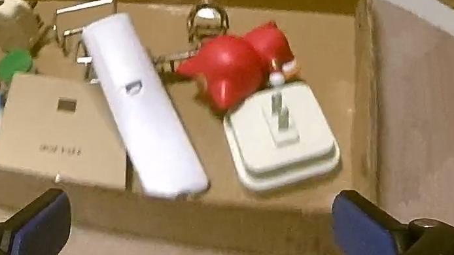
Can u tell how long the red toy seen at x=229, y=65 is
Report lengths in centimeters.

6.3 cm.

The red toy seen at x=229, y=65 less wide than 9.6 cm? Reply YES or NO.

YES.

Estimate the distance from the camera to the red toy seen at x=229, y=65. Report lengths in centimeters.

30.0 cm.

